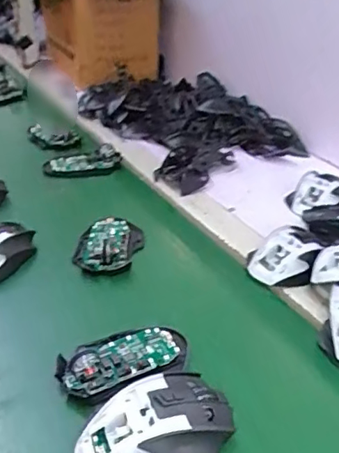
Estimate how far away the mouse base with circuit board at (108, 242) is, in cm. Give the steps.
Edge pixels: (76, 245), (144, 245)
Actual size ≈ 7.9 cm
Apparent size = 144 - 76 = 68 px
Focal length ≈ 520 px
Depth = focal length · actual size / apparent size = 520 · 7.9 / 68 = 60.4 cm
